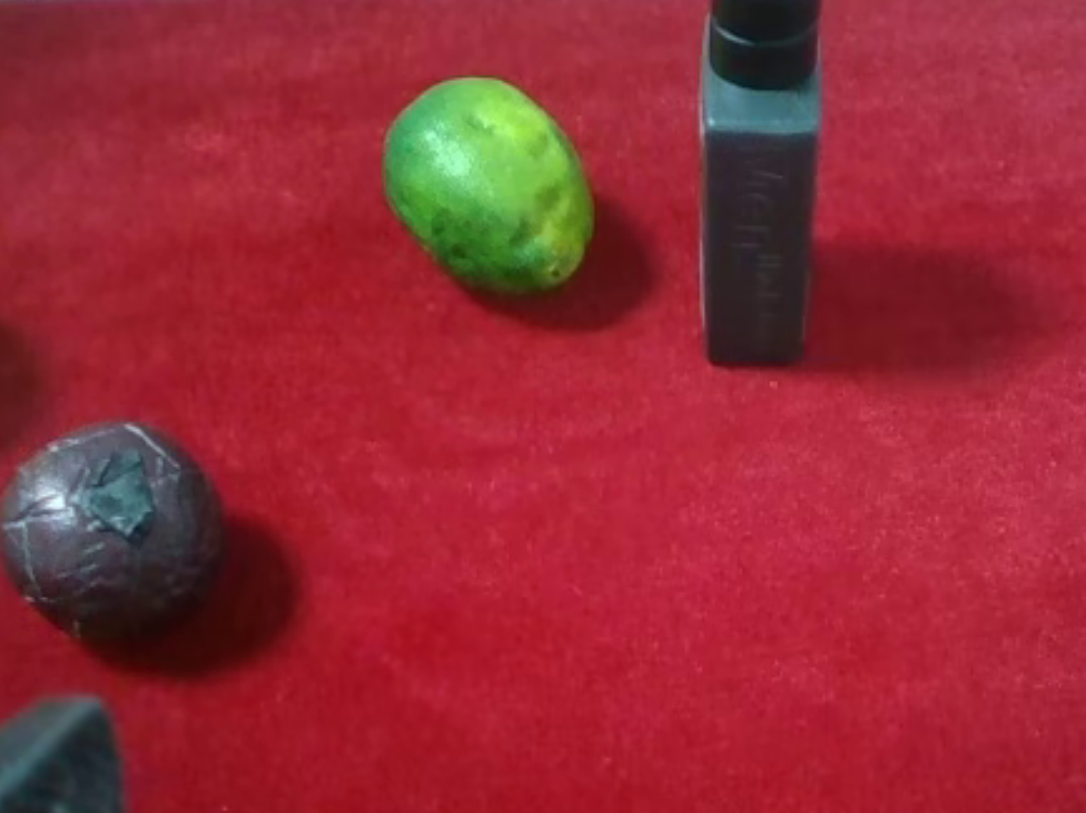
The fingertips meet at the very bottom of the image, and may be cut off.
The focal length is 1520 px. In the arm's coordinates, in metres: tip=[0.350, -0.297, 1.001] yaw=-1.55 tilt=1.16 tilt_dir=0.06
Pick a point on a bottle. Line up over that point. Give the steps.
Bottle: at (758, 144)
Spot straight below the gripper: below the image
Gap right in the image ≈ 0.018 m
Gap up in the image ≈ 0.296 m
Image right, in the arm's axes = (cos(yaw), sin(yaw)) = (cos(-1.55), sin(-1.55)) = (0.021, -1.000)
Image up, in the arm's axes = (-sin(yaw), cos(yaw)) = (1.000, 0.021)
Move = gap right × image right + gap up × image up = 0.018 × (0.021, -1.000) + 0.296 × (1.000, 0.021) = (0.296, -0.012) m
Goal = tip + move = (0.350, -0.297) + (0.296, -0.012) = (0.646, -0.309) m
Length of the move = √(0.296² + (-0.012)²) = 0.296 m
Already lined up (within 0.02 m)? 0.296 ≥ 0.02, so no
